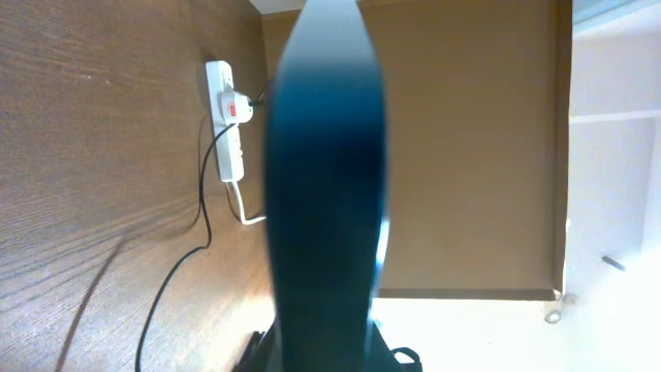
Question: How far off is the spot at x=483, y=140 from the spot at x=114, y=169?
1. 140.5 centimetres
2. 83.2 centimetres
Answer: 2. 83.2 centimetres

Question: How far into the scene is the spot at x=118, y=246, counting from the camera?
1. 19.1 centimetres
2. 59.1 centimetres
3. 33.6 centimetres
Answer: 3. 33.6 centimetres

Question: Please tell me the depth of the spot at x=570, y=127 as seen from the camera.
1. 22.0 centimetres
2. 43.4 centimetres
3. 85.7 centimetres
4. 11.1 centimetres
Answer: 3. 85.7 centimetres

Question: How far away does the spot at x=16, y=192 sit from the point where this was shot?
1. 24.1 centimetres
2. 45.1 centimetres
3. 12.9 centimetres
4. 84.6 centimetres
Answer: 1. 24.1 centimetres

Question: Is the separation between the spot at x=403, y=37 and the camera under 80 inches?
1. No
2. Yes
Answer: 2. Yes

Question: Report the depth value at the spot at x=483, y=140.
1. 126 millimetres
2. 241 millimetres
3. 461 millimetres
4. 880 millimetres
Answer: 4. 880 millimetres

